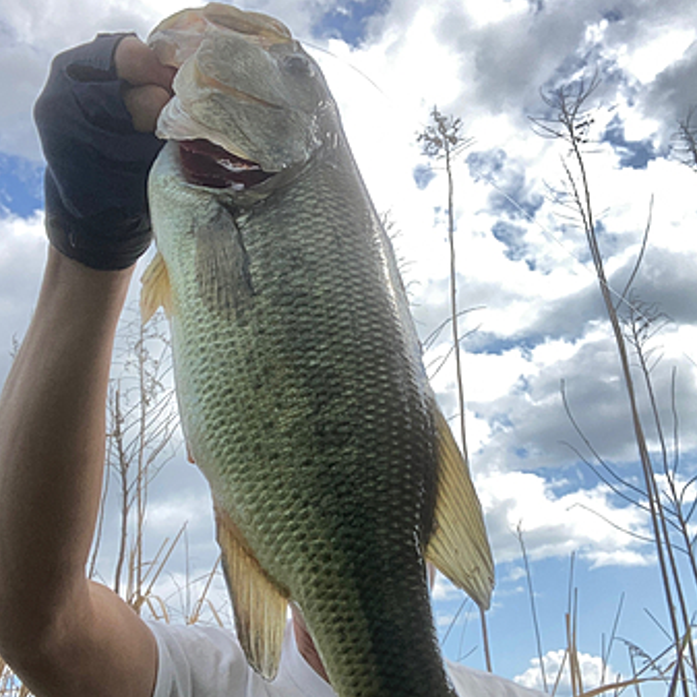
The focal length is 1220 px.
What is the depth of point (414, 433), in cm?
52.3
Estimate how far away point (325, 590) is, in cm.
50.4
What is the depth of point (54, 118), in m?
0.66
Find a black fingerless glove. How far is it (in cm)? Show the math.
Location: (94, 160)
Edge pixels: (81, 46), (106, 267)
Size in pixels = sqrt((106 - 81)^2 + (267 - 46)^2) = 222 px
Real size ≈ 12.0 cm
Depth = focal length * real size / size in pixels = 1220 * 12.0 / 222 = 65.9 cm
